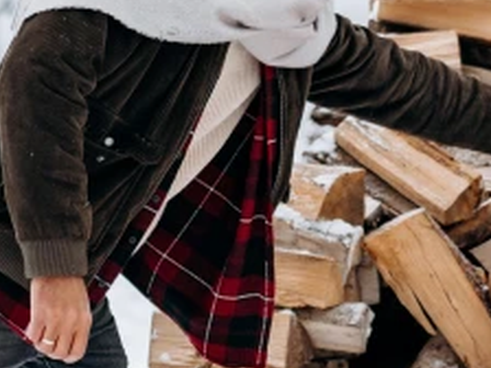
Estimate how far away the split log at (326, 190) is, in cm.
366.0
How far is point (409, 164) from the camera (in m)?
3.670
